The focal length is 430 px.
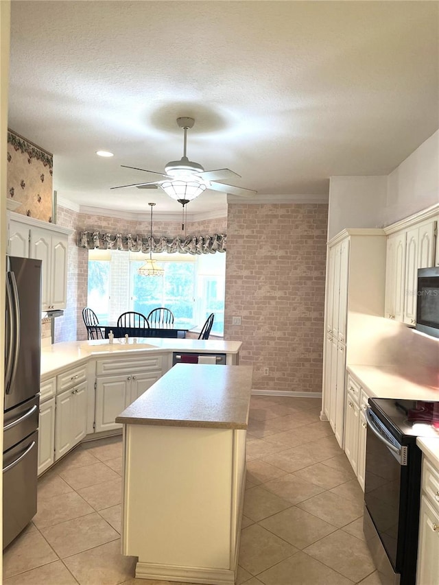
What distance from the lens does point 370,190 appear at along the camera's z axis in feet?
15.7

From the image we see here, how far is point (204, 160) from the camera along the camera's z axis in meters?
4.43

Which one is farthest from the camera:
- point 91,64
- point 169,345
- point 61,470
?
point 169,345

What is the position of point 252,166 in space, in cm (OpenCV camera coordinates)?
(35, -133, 459)

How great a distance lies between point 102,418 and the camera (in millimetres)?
4059

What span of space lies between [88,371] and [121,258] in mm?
4589

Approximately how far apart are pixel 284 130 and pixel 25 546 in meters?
3.34

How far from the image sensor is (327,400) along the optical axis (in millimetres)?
4781

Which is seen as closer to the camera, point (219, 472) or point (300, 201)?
point (219, 472)

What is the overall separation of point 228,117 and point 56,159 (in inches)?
86.8

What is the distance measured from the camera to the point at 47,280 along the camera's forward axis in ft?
12.5

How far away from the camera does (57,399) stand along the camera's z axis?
3379mm

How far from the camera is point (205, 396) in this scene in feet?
8.47

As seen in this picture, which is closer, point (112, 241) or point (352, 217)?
point (352, 217)

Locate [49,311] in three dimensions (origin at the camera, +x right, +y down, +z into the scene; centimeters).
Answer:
(-154, 17, 393)

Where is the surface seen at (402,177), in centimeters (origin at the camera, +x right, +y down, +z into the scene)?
(176, -110, 417)

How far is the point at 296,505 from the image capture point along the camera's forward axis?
303cm

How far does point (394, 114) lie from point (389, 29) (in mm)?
1052

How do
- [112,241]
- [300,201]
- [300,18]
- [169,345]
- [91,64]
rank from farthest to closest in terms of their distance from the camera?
[112,241]
[300,201]
[169,345]
[91,64]
[300,18]

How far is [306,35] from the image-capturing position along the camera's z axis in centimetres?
213

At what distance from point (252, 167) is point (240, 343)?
1920mm

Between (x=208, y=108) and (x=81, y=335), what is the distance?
18.4 feet

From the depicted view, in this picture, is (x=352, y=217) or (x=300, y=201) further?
(x=300, y=201)
